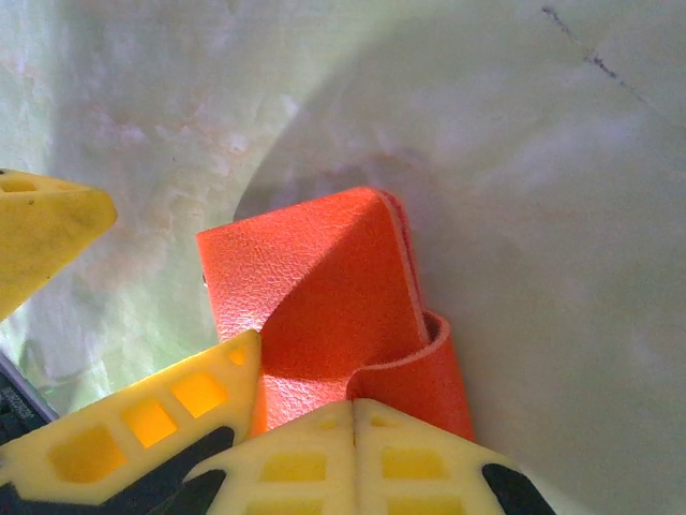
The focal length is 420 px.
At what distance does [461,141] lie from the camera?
0.087 m

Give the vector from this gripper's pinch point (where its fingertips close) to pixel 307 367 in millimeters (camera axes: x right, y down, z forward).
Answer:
(-12, -8, 15)

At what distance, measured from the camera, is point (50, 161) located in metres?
0.212

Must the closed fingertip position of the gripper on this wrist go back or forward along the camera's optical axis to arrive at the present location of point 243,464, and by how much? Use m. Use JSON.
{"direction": "back", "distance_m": 0.027}

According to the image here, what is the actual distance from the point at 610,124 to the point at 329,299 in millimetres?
66

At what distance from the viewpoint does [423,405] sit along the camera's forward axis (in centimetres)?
8.7

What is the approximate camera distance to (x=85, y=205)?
0.158 meters

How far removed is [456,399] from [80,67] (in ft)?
0.647

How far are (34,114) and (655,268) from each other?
269 millimetres

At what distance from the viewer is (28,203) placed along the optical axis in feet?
0.470

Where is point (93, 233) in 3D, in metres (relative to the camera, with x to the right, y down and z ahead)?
(-0.101, -0.010, 0.166)

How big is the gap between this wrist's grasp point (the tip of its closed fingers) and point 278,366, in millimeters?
31

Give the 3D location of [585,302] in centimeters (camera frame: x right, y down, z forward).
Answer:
(4.5, 0.8, 7.8)

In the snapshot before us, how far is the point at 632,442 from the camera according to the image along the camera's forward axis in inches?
3.06

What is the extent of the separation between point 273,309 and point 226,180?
48mm

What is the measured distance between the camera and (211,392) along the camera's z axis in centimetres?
9.4

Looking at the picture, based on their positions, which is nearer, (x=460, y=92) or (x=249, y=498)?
(x=249, y=498)

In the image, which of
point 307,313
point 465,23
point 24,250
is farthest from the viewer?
point 24,250

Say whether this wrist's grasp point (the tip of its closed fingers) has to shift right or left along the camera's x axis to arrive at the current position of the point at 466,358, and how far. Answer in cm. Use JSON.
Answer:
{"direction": "right", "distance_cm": 2.6}

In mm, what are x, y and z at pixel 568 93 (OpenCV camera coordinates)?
(40, -29, 74)

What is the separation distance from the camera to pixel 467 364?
95 mm

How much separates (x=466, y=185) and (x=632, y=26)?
3.7 cm

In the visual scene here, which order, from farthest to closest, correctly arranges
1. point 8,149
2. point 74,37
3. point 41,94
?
point 8,149
point 41,94
point 74,37

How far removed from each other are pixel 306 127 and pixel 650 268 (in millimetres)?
83

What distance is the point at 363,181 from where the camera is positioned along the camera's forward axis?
0.338 feet
